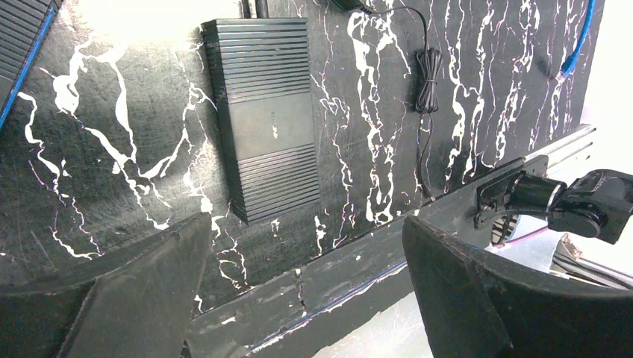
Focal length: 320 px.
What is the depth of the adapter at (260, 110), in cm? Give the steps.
Real span ≈ 13.7 cm
Endpoints: (254, 19), (268, 217)
Apparent span = √((268 - 254)² + (217 - 19)²) = 198 px
Distance from the camera = focal length × real span / apparent span = 320 × 13.7 / 198 = 22.1 cm
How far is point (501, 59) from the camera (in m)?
0.41
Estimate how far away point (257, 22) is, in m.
0.20
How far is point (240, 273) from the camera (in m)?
0.28
